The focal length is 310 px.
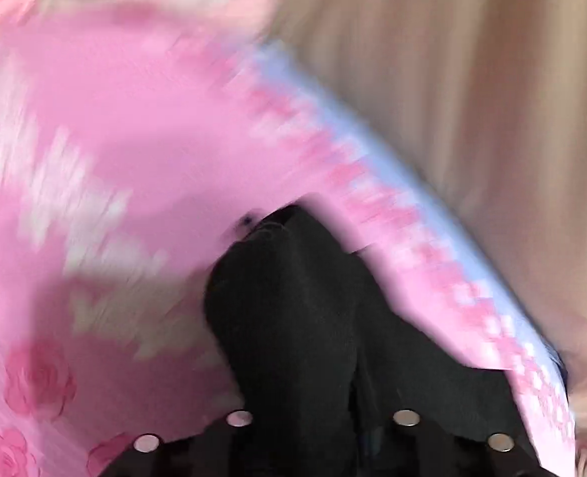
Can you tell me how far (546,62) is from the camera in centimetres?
24.2

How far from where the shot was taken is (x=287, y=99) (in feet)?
1.294

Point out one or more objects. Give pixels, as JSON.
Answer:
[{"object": "sheet", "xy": [49, 196]}]

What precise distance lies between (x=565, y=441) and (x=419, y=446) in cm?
81.9

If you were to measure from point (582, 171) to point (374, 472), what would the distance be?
1.496 feet

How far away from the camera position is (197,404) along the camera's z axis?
144 millimetres

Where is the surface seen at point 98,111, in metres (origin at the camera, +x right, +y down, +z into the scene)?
(-0.162, -0.109, 0.204)

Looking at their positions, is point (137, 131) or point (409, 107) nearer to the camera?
point (137, 131)

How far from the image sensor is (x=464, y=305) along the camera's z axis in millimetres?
378

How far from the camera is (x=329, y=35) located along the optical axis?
0.419m

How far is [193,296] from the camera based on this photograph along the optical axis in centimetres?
18.0

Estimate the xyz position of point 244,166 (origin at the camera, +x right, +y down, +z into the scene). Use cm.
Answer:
(-4.4, -6.5, 27.1)

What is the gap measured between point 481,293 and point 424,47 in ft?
1.281

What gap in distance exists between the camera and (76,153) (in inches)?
6.87

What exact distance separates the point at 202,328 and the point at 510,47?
0.456 meters

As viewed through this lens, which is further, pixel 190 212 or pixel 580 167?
pixel 580 167

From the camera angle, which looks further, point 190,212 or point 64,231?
point 190,212

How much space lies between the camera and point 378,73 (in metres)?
0.412
